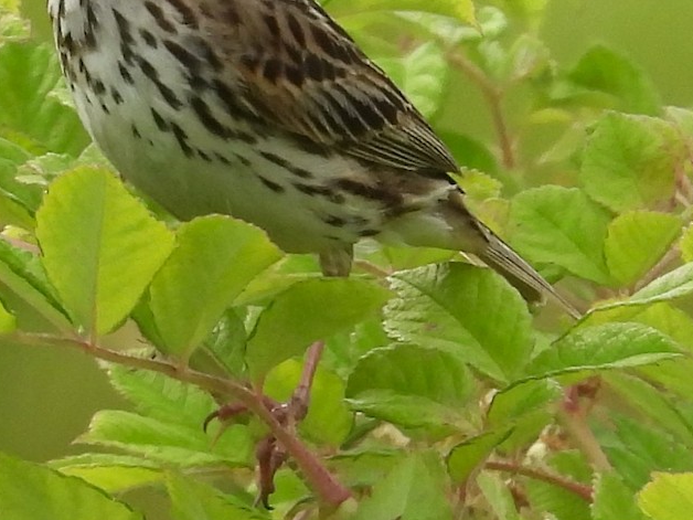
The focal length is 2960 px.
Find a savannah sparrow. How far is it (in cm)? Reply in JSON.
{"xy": [217, 40], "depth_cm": 55.9}
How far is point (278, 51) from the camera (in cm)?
56.2
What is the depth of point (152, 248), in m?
0.402
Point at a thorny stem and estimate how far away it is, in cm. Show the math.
Location: (223, 391)
Edges: (19, 332), (350, 491)
Apparent size = √((350 - 19)² + (491 - 332)²) = 367 px
Physical size ≈ 5.3 cm
Distance from the camera = focal length · physical size / apparent size = 2960 · 5.3 / 367 = 42.7 cm
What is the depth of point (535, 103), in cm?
57.1
